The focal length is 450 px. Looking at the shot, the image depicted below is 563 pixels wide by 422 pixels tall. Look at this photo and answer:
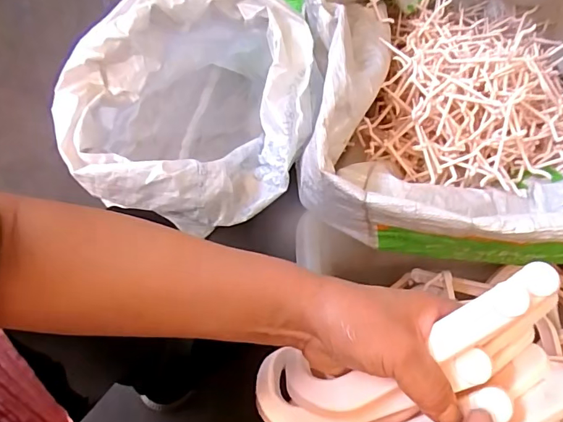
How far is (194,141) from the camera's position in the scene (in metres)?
0.94

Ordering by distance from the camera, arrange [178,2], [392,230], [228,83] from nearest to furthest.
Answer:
1. [392,230]
2. [178,2]
3. [228,83]

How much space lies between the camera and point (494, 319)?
26.2 cm

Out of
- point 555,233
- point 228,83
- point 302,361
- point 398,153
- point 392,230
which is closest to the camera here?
point 302,361

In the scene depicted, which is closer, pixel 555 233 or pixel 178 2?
pixel 555 233

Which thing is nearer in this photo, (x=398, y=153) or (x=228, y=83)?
(x=398, y=153)

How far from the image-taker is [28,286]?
0.29 metres

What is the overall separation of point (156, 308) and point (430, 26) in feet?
2.47

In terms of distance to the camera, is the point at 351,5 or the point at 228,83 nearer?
the point at 351,5

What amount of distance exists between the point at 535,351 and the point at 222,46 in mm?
705

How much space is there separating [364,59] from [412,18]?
284mm

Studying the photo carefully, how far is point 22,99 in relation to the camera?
3.993ft

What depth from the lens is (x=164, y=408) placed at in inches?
29.43

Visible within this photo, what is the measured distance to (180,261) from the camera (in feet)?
0.96

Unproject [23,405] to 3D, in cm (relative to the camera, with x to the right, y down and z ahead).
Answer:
(-19.5, 14.7, 36.2)

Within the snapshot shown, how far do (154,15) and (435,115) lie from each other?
43.5 centimetres

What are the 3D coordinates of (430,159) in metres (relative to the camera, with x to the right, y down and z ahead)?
(0.218, -0.075, 0.650)

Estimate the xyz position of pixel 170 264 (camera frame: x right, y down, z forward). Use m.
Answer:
(-0.070, 0.033, 0.292)

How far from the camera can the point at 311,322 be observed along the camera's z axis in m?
0.28

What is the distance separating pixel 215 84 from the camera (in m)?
0.96

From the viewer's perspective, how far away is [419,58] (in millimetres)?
676

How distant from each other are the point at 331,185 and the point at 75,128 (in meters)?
0.34

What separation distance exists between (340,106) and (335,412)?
351 millimetres
